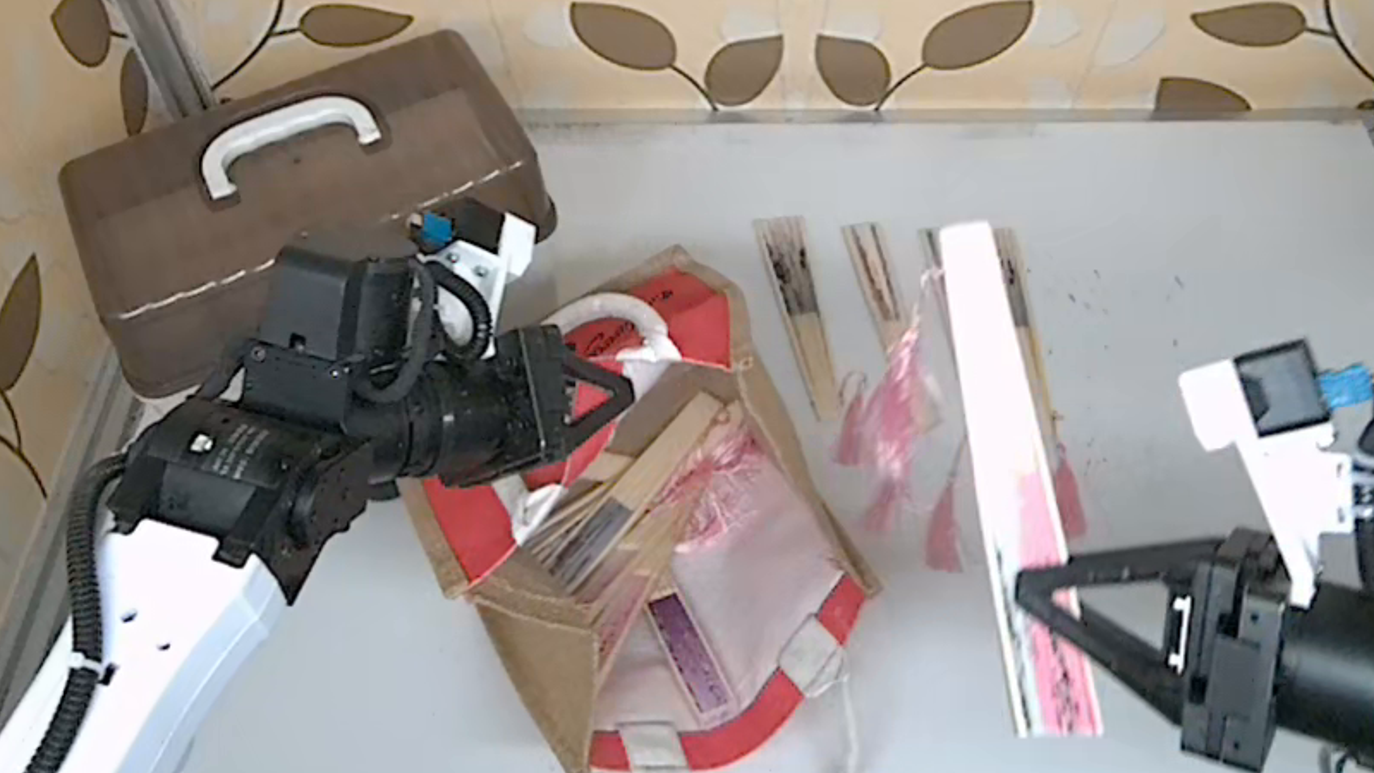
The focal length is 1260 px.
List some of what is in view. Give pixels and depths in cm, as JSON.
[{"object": "brown toolbox with white handle", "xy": [191, 219], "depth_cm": 89.5}]
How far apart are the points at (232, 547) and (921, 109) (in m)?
0.89
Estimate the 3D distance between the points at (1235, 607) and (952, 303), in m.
0.16
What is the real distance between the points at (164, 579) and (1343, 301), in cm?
96.2
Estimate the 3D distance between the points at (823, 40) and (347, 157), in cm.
47.7
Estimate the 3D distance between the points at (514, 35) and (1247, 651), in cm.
91.5
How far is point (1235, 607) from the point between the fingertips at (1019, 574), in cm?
10.3
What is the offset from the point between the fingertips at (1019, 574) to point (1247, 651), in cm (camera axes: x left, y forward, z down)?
-5.6, -9.1, 0.3
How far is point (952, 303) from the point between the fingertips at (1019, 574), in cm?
11.5
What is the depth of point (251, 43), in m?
1.20
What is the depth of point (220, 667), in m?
0.48
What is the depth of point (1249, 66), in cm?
121.2
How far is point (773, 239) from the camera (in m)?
1.12
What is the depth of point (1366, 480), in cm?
45.9
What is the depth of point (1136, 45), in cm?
119.5
